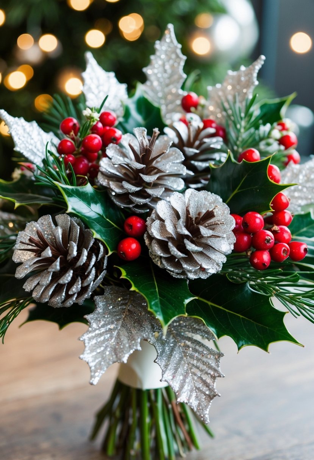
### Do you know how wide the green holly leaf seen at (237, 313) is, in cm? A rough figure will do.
4cm

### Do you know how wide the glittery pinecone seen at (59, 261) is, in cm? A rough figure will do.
6cm

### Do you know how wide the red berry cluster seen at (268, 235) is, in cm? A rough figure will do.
6cm

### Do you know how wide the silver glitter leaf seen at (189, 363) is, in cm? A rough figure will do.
4cm

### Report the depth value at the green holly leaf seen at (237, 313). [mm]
461mm

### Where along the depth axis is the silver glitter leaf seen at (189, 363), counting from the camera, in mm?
464mm

